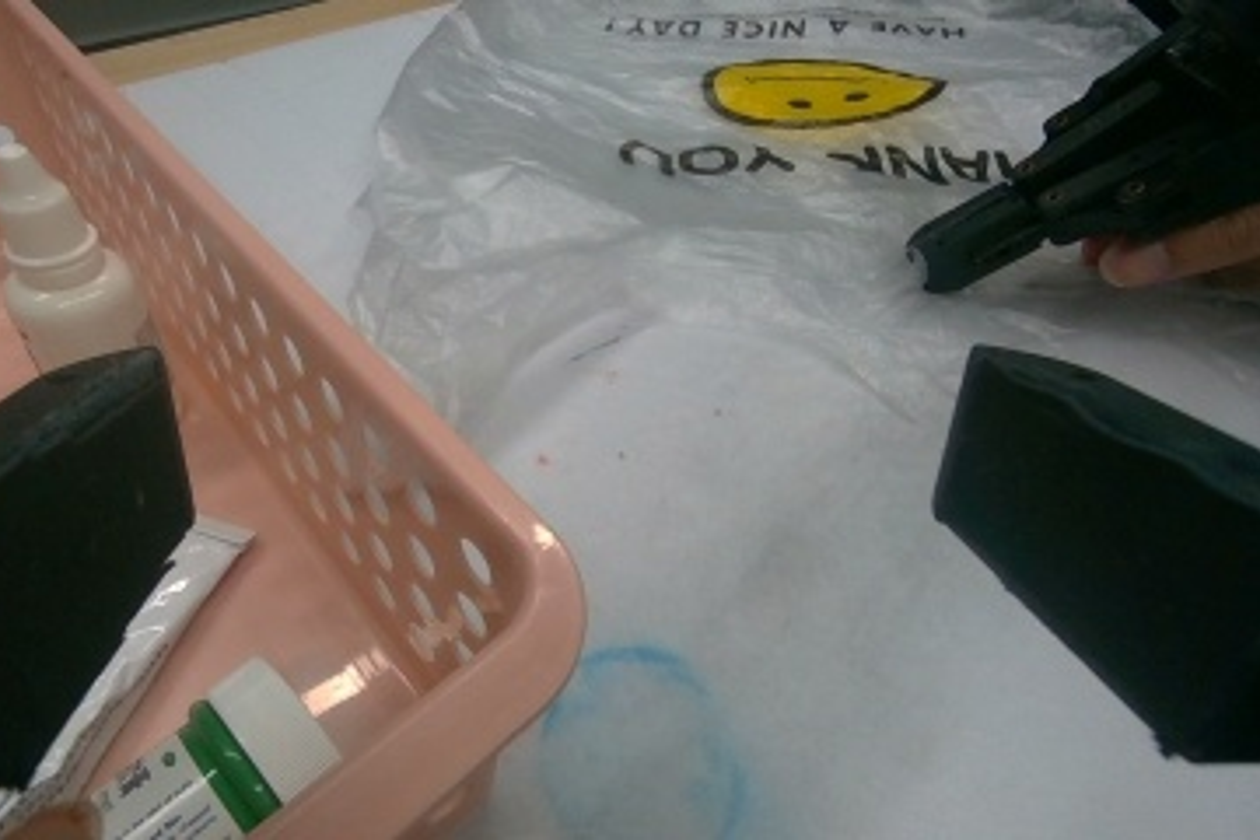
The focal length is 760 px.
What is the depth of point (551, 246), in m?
0.293
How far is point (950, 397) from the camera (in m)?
0.248
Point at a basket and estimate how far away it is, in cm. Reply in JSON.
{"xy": [404, 586], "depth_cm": 15.3}
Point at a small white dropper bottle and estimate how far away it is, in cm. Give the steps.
Position in the image: (75, 302)
Opposite edges: (8, 281), (95, 237)
Apparent size = sqrt((95 - 8)**2 + (281 - 237)**2) = 97 px
True size ~ 2.4 cm
Distance = focal length * true size / apparent size = 760 * 2.4 / 97 = 18.8 cm
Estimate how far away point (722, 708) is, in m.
0.175
